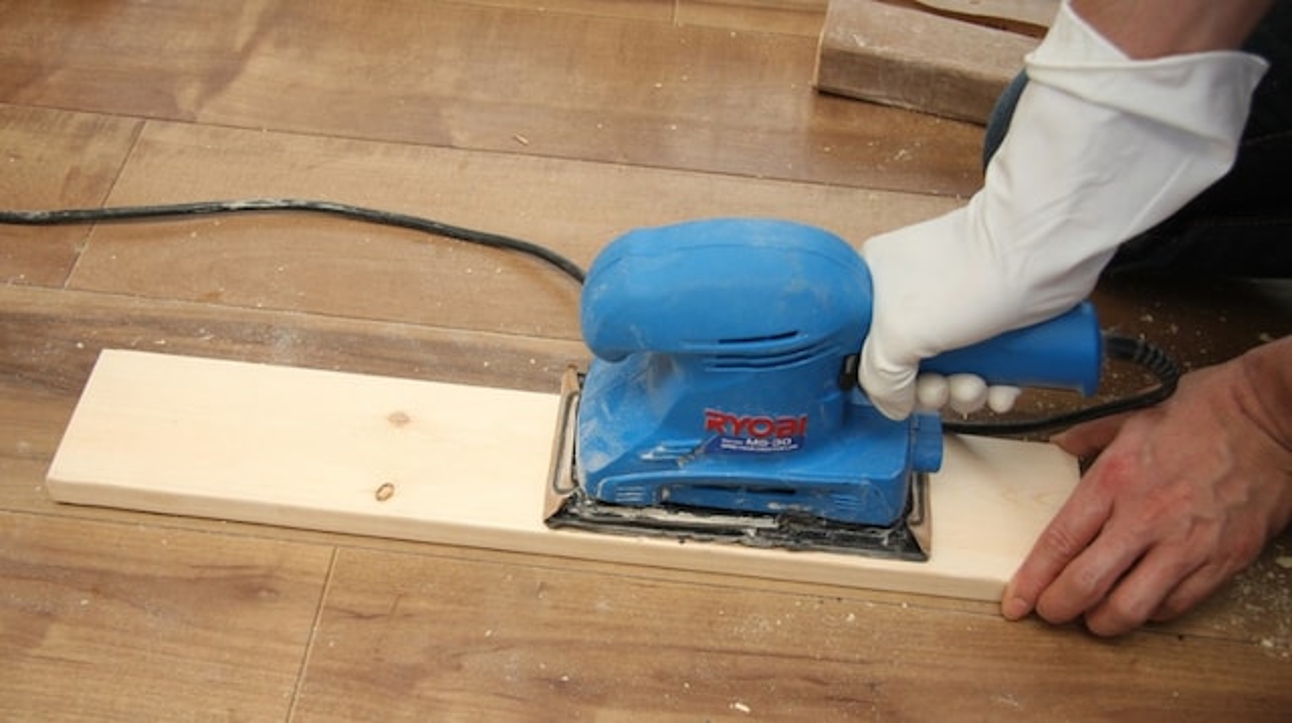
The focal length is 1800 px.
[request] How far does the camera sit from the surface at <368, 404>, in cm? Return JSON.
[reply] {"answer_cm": 96.1}
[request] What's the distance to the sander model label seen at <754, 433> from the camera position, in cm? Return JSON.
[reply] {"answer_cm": 86.4}
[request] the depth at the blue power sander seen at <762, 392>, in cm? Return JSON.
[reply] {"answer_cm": 84.0}
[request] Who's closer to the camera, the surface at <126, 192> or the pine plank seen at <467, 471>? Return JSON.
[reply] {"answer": "pine plank seen at <467, 471>"}
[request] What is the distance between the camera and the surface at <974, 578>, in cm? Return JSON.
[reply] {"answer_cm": 91.4}
